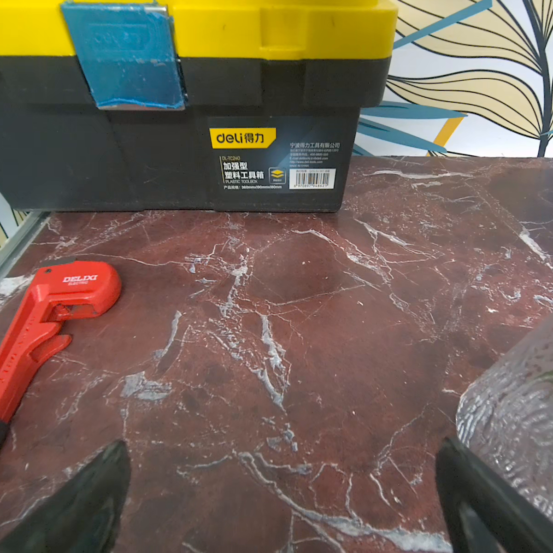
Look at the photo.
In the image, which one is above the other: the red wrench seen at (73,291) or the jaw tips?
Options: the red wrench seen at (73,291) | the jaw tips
the red wrench seen at (73,291)
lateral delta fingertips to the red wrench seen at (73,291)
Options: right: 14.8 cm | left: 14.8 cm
left: 14.8 cm
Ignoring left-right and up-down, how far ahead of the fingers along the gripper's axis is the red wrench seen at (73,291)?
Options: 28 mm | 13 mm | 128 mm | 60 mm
128 mm
